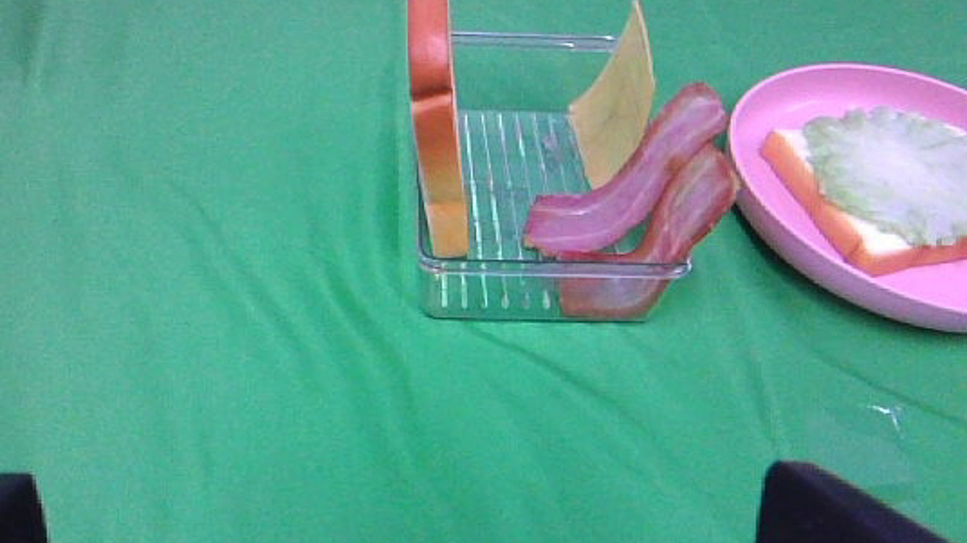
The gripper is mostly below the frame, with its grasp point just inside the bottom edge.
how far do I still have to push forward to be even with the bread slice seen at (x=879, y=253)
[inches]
13.8
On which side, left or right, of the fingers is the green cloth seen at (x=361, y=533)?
left
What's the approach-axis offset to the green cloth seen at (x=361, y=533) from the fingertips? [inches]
8.7
